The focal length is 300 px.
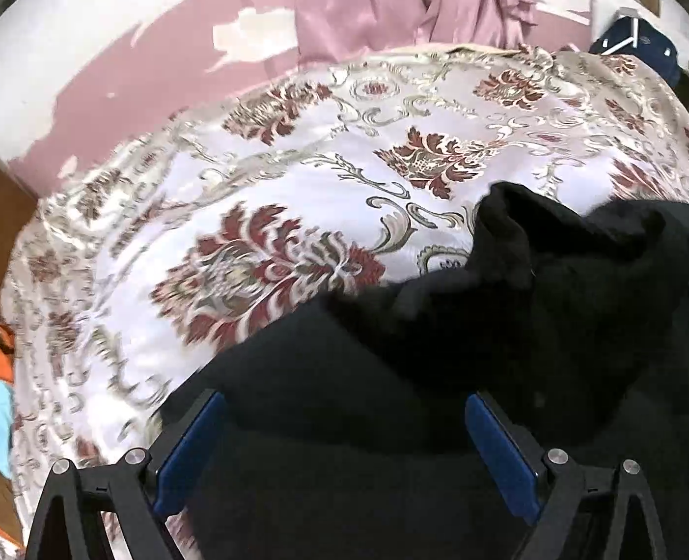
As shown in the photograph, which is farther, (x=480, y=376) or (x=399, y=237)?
(x=399, y=237)

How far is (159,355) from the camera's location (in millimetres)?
203

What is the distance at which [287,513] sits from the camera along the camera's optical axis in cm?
11.3

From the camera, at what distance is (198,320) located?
21.6cm

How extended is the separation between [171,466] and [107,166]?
2.430 ft

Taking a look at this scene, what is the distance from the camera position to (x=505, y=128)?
379 mm

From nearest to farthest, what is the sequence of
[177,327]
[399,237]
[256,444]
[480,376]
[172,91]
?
[256,444] < [480,376] < [177,327] < [399,237] < [172,91]

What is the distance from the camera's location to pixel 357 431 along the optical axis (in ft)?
0.48

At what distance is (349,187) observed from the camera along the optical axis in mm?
290

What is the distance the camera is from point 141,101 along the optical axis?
2.036 ft

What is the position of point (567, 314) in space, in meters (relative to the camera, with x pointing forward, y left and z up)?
(0.149, -0.138, -0.018)

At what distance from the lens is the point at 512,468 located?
2.62 inches

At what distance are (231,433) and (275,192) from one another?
0.22 meters

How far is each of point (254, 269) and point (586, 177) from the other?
34.6cm

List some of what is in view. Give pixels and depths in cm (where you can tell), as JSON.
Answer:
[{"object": "black padded jacket", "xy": [522, 321], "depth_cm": 14.9}, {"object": "glossy pale coverlet", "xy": [233, 174]}, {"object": "bed", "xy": [301, 203], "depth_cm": 27.3}]

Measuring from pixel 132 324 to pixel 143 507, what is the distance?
0.23m

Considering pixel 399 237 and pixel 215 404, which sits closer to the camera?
pixel 215 404

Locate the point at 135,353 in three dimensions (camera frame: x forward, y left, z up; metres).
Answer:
(0.208, 0.178, -0.058)
